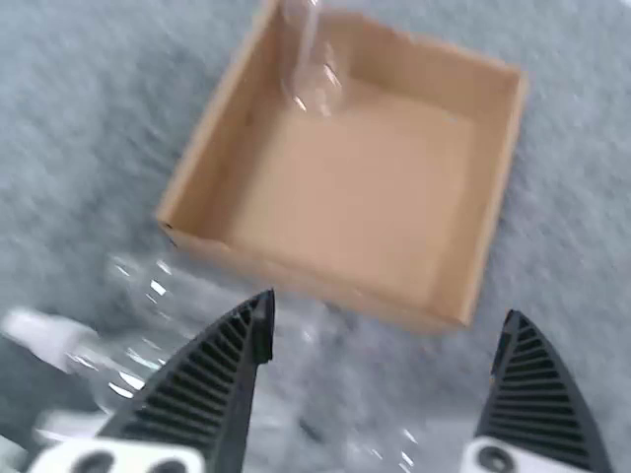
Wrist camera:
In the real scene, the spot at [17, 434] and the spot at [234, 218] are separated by 15.9 cm, point to point.
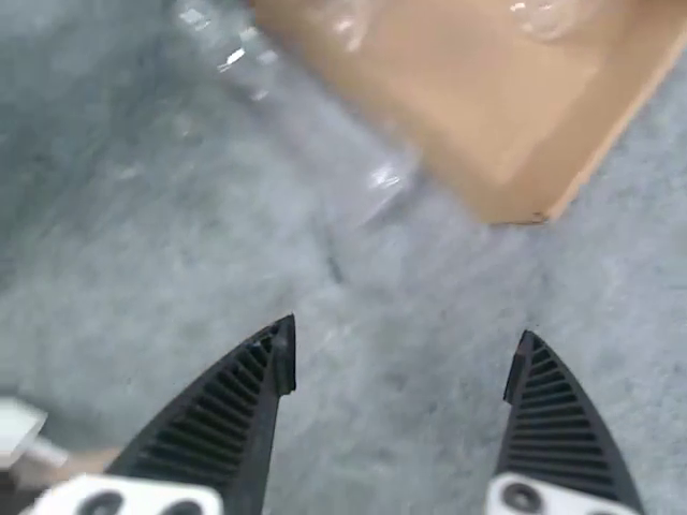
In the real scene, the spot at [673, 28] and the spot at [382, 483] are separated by 24.9 cm, point to point.
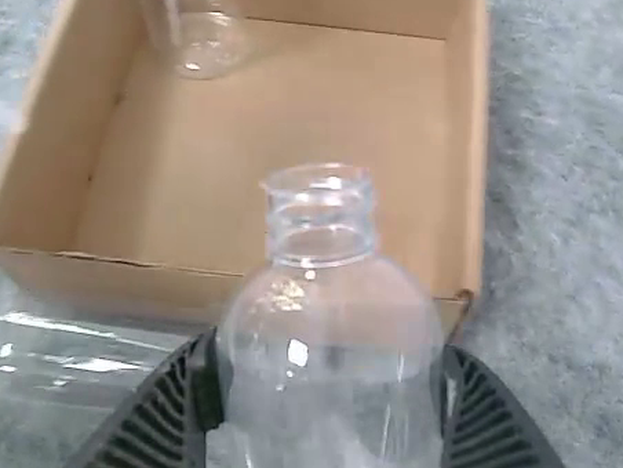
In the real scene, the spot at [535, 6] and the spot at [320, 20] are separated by 10.9 cm, point to point.
